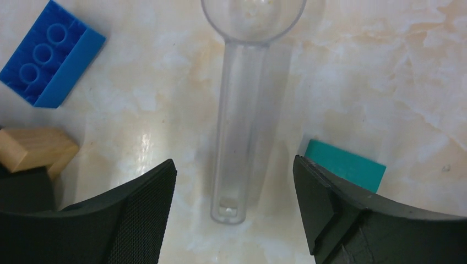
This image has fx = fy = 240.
the wooden block seen at (34, 148) lateral displacement (centimetres; positive means right)	-12
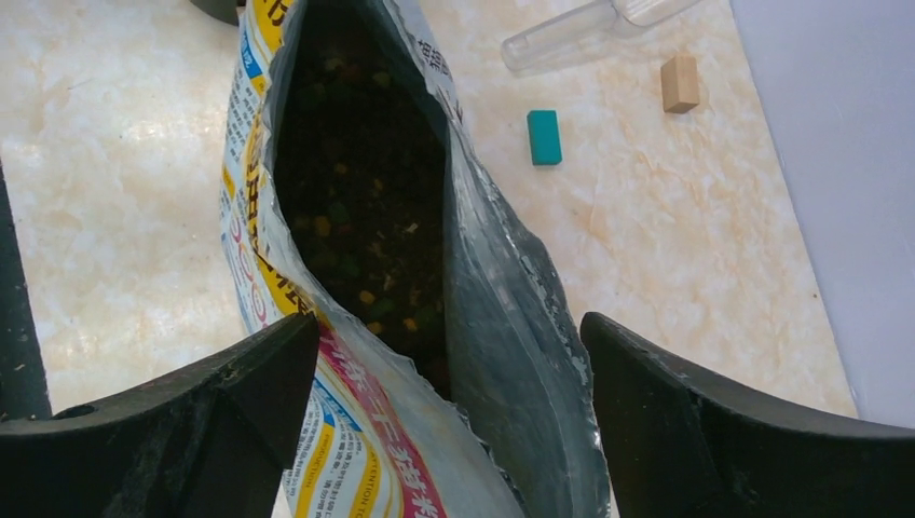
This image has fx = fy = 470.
the translucent scoop lateral displacement (centimetres; positive means right)	+12
